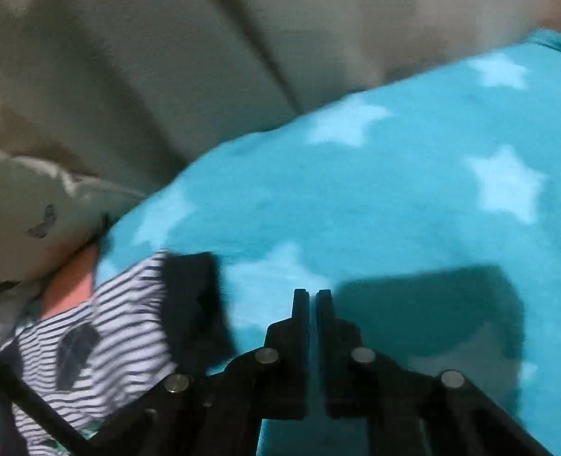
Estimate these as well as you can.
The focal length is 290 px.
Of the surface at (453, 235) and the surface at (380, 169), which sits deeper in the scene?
The surface at (380, 169), I'd say.
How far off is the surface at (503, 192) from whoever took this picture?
It's roughly 12.7 cm from the lens.
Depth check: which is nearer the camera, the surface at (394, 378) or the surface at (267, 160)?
That's the surface at (394, 378).
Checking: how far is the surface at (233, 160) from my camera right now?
The depth is 21.3 cm.
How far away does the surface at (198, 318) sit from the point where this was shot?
About 14.8 cm.
